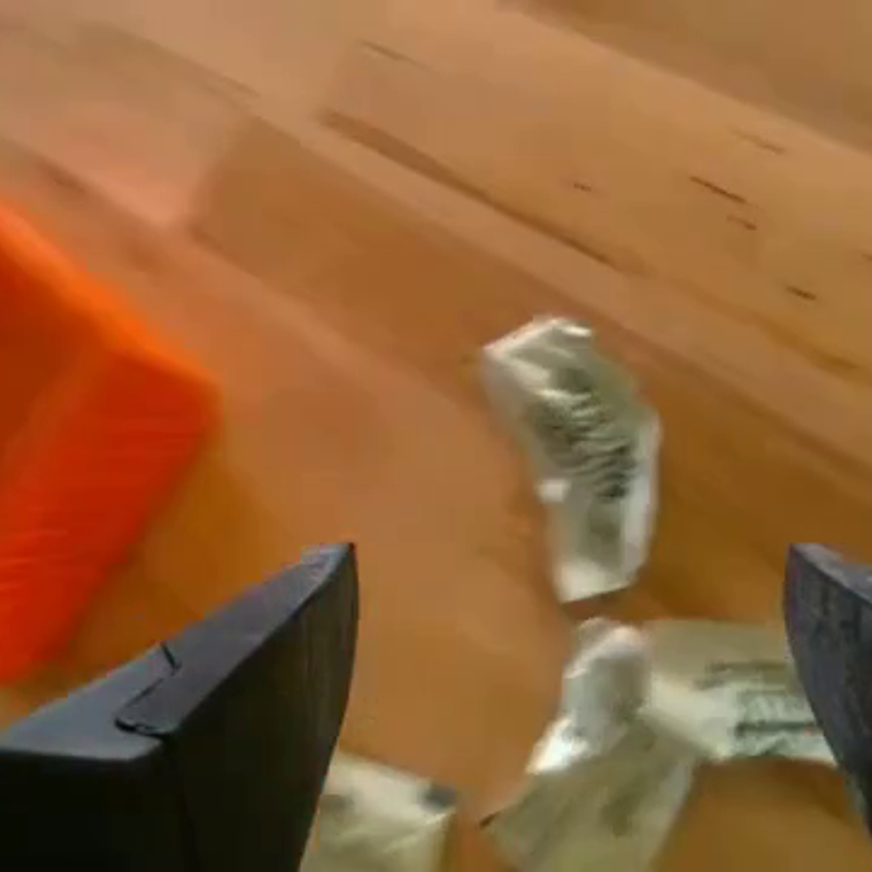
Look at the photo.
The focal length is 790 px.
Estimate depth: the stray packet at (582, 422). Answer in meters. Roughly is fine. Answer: 0.18 m
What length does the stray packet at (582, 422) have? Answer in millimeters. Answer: 62 mm
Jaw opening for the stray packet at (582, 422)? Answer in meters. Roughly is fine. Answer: 0.03 m
